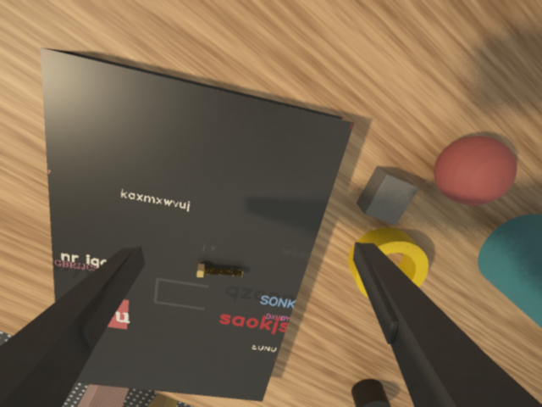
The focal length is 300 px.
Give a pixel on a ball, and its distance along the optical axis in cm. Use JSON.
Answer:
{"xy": [475, 170], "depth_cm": 15.7}

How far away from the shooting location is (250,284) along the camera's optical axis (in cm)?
19.4

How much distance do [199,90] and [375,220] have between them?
13.9cm

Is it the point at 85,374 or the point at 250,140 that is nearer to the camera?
the point at 250,140

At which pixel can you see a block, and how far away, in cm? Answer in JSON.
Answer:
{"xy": [386, 196], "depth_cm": 18.1}

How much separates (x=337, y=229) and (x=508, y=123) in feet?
0.401

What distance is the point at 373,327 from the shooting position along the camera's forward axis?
0.246 meters

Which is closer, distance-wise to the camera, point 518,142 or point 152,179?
point 152,179

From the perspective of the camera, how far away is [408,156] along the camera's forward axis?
19.0 centimetres

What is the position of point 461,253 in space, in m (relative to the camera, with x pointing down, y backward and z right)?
(0.036, -0.221, 0.140)

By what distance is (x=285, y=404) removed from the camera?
0.279m

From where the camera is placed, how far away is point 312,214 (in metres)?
0.177

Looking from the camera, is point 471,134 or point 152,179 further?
point 471,134

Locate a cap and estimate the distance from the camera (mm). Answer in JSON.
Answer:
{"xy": [369, 394], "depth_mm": 258}

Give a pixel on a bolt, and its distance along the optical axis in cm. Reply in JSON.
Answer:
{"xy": [216, 271], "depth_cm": 18.3}

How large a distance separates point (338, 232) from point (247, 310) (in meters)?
0.081

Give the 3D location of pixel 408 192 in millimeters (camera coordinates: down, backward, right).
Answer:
(-6, -180, 82)

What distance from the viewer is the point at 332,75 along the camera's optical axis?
0.553ft

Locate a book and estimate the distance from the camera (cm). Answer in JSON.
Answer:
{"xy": [184, 214], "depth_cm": 17.3}

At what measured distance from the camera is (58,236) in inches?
6.84

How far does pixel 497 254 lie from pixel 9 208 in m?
0.322

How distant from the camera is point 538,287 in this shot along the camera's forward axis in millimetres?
176
